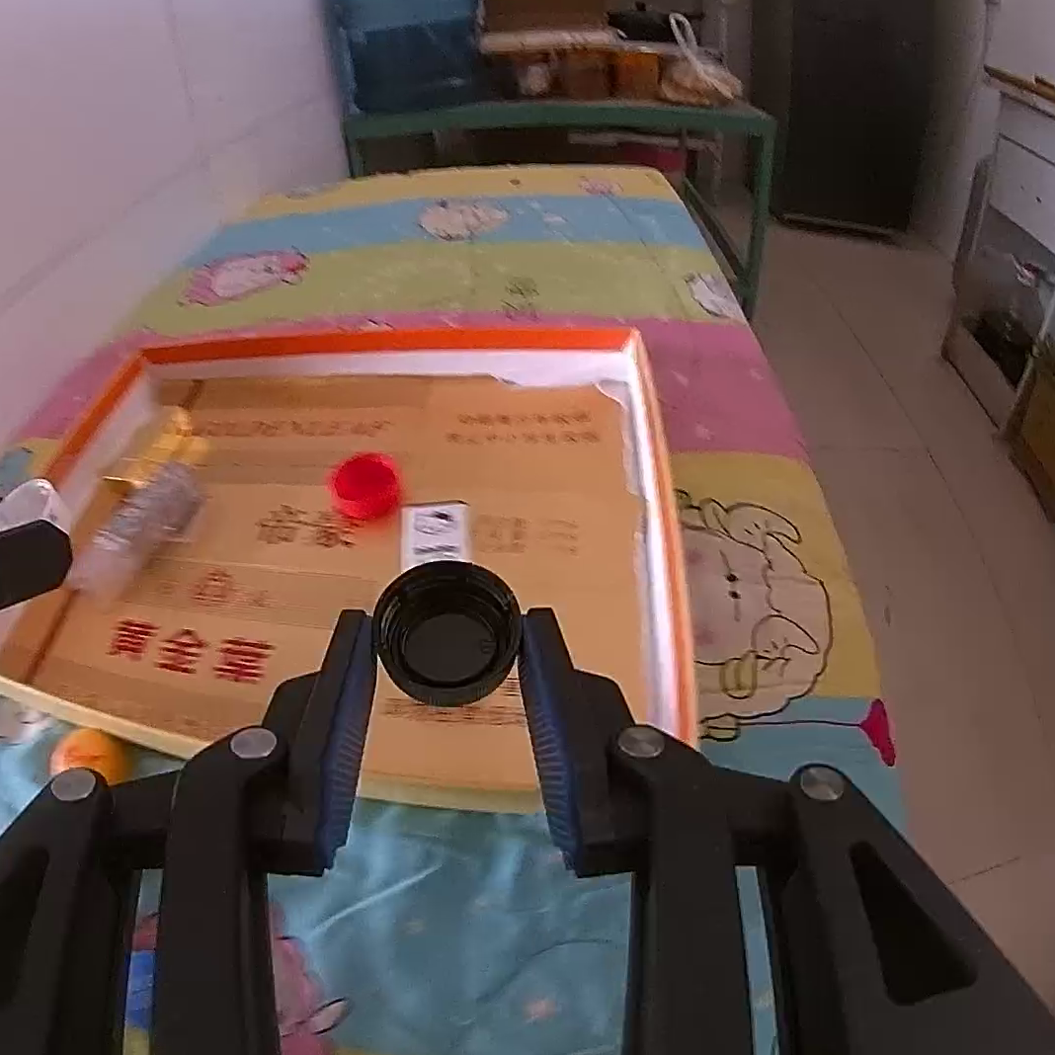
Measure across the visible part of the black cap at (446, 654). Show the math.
True size ≈ 3.1 cm
Opposite edges: (446, 560), (446, 706)
Size in the image = 706 - 560 = 146 px
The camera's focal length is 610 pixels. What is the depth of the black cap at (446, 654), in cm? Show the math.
Distance = focal length * true size / size in the image = 610 * 3.1 / 146 = 13.0 cm
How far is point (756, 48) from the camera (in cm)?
155.4
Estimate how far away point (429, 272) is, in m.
0.446
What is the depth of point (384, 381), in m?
0.333
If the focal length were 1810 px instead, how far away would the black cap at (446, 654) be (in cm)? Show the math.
Distance = focal length * true size / size in the image = 1810 * 3.1 / 146 = 38.4 cm
